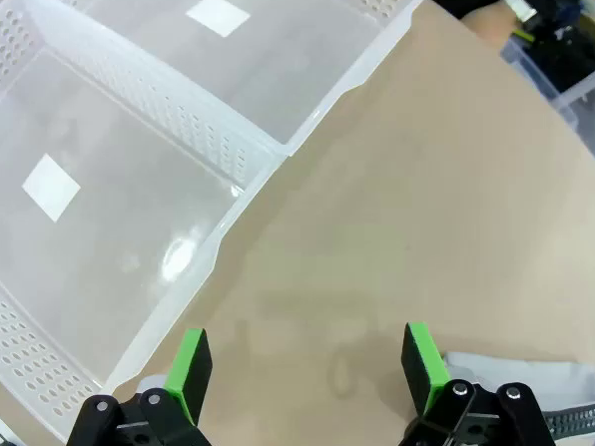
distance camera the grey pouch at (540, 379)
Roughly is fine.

Around 28 centimeters.

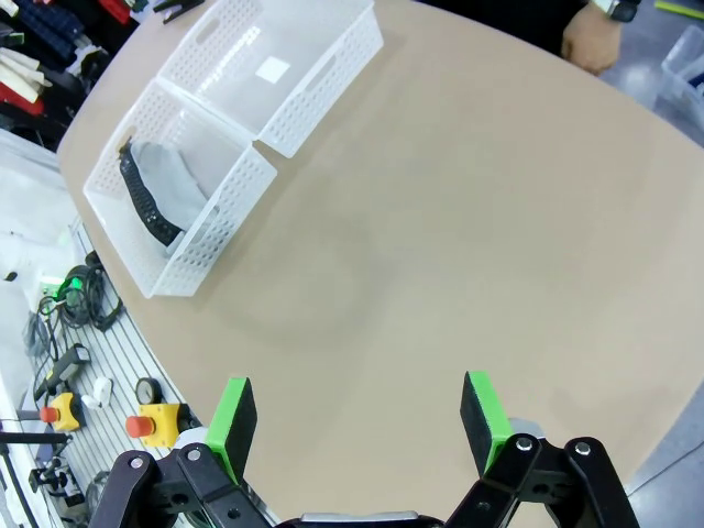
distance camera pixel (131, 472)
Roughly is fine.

Around 8 centimeters.

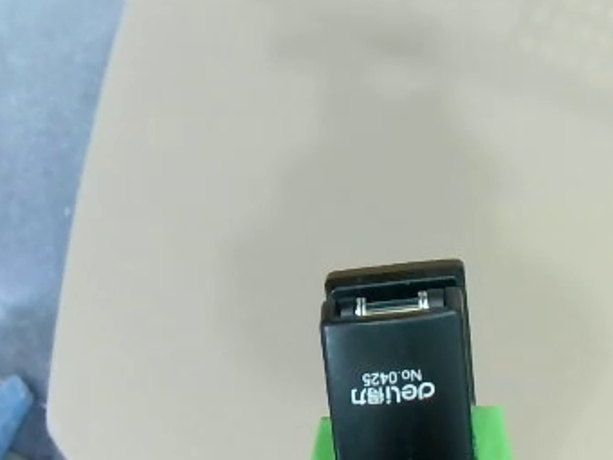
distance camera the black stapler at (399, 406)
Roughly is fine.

Around 12 centimeters.

